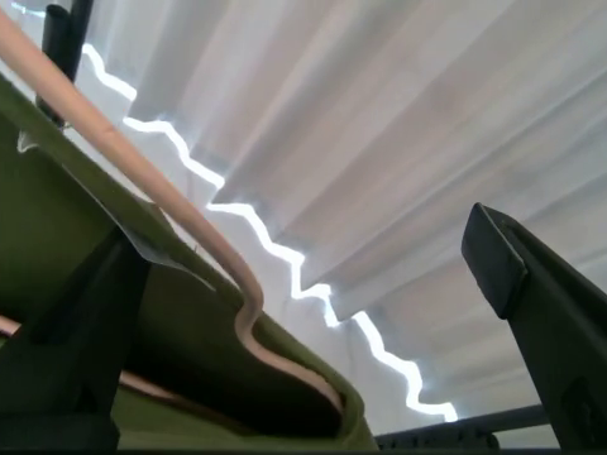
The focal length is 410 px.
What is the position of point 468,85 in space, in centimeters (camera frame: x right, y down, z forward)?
(35.6, -30.8, 90.0)

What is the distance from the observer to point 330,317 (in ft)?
4.65

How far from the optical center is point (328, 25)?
0.97 m

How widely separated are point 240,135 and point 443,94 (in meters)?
0.61

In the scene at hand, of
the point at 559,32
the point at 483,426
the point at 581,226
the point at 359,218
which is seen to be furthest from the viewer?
the point at 359,218

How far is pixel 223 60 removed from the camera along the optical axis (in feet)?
3.76

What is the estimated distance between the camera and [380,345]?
148.4 centimetres

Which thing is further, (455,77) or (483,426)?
(455,77)

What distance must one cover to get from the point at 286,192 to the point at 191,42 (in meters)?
0.52

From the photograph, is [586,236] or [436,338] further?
[436,338]

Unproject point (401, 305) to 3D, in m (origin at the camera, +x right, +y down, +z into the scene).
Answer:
(0.312, 0.248, 1.324)

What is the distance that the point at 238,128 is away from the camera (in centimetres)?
125.0

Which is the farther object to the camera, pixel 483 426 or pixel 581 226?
pixel 581 226

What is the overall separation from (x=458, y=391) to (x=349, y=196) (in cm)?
80.5

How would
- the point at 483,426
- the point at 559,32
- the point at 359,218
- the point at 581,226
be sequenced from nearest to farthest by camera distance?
the point at 483,426
the point at 559,32
the point at 581,226
the point at 359,218

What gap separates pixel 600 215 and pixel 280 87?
825mm

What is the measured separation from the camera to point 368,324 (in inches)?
56.75

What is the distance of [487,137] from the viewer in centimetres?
94.1

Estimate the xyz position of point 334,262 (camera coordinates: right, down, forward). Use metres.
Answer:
(0.097, 0.110, 1.310)

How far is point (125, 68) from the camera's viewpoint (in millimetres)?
1304

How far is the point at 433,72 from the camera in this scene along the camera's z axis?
0.92m

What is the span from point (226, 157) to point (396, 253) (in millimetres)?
618

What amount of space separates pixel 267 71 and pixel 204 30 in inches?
8.55
